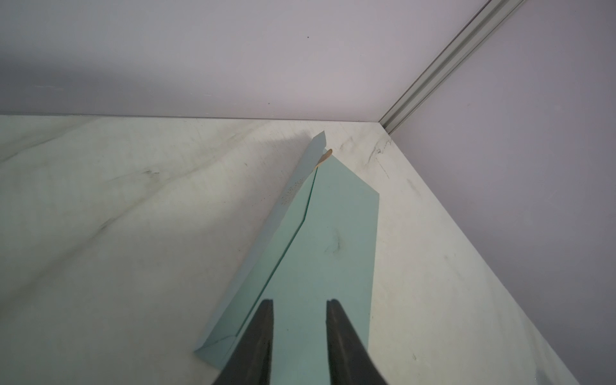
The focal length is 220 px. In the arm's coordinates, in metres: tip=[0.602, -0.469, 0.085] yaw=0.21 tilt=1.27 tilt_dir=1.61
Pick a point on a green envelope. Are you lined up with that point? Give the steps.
Green envelope: at (309, 263)
Where the gripper would land if lowered straight down: (259, 337)
Offset right in the picture ~ 0.034 m
Offset up in the picture ~ 0.050 m
Picture right, in the arm's axes = (cos(yaw), sin(yaw)) = (cos(0.21), sin(0.21)) = (0.978, 0.208)
Picture up, in the arm's axes = (-sin(yaw), cos(yaw)) = (-0.208, 0.978)
Move = offset right * picture right + offset up * picture up = 0.034 * (0.978, 0.208) + 0.050 * (-0.208, 0.978) = (0.023, 0.056) m
Target = tip + move = (0.602, -0.469) + (0.023, 0.056) = (0.625, -0.413) m
Length of the move = sqrt(0.023**2 + 0.056**2) = 0.061 m
Lined up (within 0.02 m)? 0.061 >= 0.02, so no
